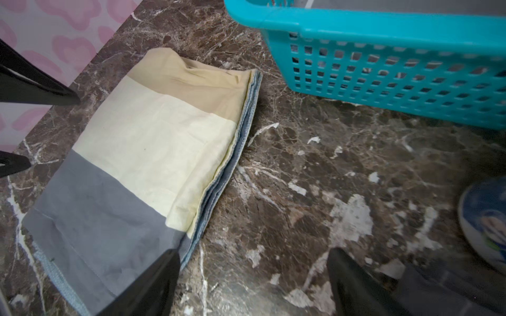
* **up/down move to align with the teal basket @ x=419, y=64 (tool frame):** Up by 88 mm.
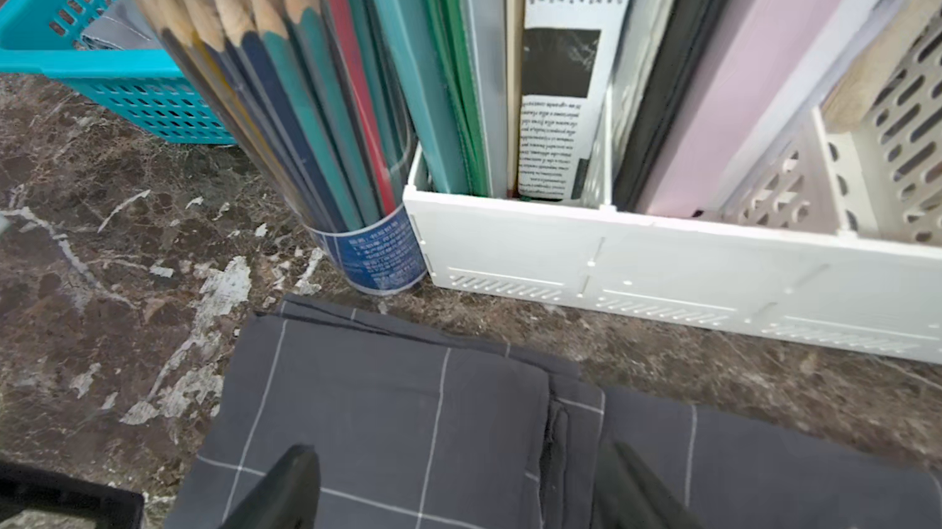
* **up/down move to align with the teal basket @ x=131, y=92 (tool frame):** Up by 42 mm.
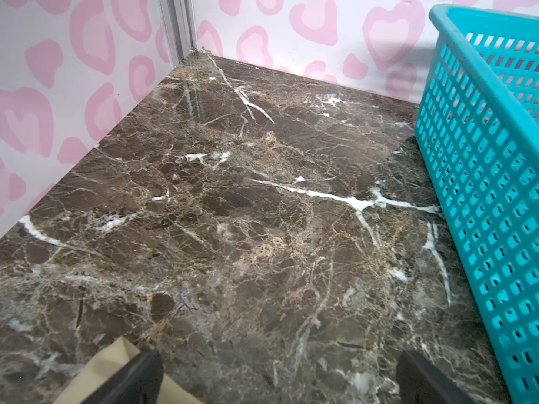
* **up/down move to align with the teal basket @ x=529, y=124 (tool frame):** Up by 72 mm.
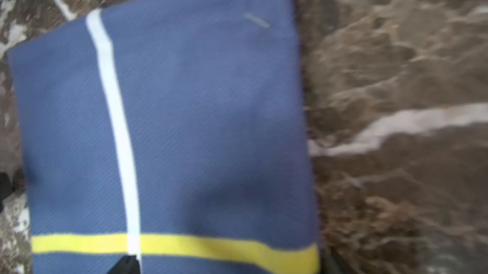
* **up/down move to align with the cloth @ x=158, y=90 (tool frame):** Up by 46 mm.
